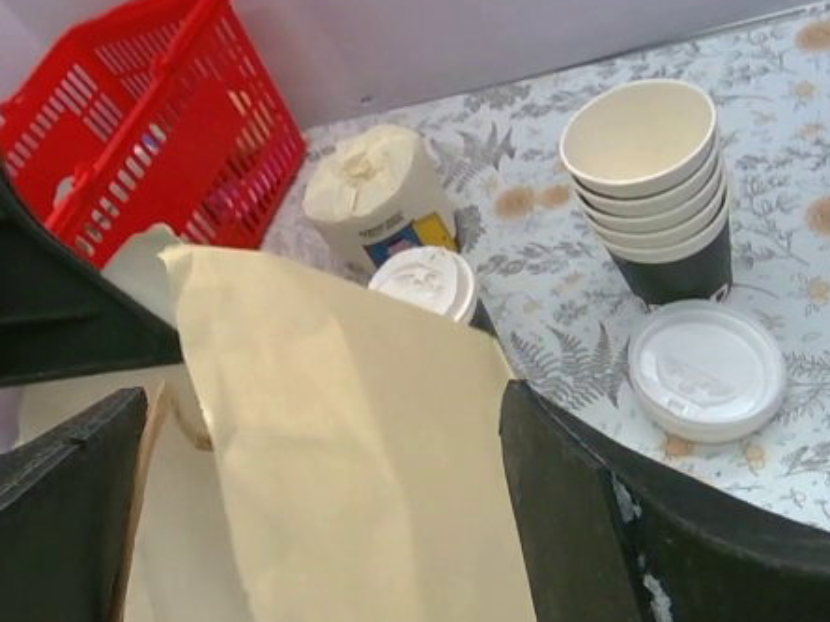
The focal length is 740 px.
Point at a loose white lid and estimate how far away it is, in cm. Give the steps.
Position in the image: (707, 370)
Edge pixels: (706, 301), (706, 443)
Size in the image = 443 - 301 = 142 px
Actual size ≈ 9.7 cm
Depth = focal length × actual size / size in the image = 740 × 9.7 / 142 = 50.5 cm
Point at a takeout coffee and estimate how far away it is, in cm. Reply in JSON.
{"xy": [427, 282], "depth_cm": 54.3}
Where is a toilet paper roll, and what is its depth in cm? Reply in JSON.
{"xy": [376, 193], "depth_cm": 63.3}
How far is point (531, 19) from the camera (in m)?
0.768
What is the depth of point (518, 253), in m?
0.665
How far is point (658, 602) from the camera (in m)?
0.080
